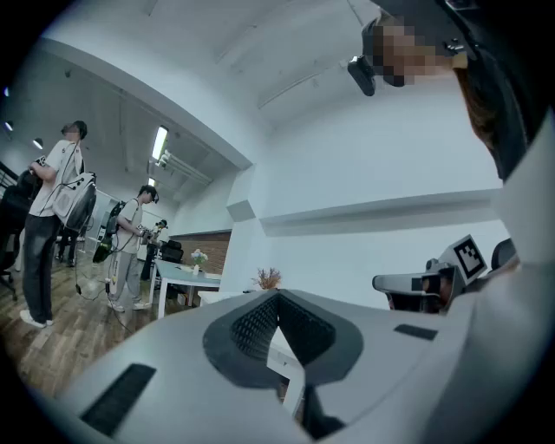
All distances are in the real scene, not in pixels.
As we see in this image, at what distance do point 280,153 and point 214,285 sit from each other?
1752 mm

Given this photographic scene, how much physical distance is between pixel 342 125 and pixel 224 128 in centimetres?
124.6

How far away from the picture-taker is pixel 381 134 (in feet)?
2.617

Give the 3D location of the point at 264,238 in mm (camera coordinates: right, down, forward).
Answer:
(-148, 161, 1360)

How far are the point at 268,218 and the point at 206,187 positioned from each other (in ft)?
9.151

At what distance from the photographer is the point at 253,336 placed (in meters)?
0.071

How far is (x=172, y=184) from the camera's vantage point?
366.9cm

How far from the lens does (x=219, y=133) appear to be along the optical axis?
1140mm

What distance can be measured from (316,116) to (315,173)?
1.014 meters

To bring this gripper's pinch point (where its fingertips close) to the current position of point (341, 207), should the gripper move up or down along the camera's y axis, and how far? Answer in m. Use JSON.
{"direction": "up", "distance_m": 0.166}

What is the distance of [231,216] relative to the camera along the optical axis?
1527 millimetres

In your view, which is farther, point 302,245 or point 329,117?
point 329,117

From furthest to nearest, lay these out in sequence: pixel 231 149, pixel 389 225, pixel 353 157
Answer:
1. pixel 231 149
2. pixel 353 157
3. pixel 389 225

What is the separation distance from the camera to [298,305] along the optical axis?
81 millimetres

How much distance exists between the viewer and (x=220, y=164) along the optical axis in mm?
2863

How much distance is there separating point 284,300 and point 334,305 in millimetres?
38

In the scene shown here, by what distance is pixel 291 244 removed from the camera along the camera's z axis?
3.826ft

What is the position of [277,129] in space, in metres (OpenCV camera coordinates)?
(-0.004, -1.521, 1.853)

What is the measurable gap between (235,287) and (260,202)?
2.925ft

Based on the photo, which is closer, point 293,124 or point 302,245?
point 302,245

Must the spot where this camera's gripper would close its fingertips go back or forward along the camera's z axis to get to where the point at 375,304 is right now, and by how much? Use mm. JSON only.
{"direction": "forward", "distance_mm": 516}

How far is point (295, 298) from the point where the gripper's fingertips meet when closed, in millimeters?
21

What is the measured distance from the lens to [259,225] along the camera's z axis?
4.396 ft

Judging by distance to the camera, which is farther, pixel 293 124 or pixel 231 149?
pixel 293 124

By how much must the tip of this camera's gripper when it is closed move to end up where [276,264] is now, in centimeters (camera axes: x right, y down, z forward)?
(-2.6, 32.5, 108.4)

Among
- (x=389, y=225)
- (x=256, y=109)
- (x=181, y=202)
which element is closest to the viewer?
(x=389, y=225)

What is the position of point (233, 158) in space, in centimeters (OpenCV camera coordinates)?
(-52.9, -78.1, 142.5)
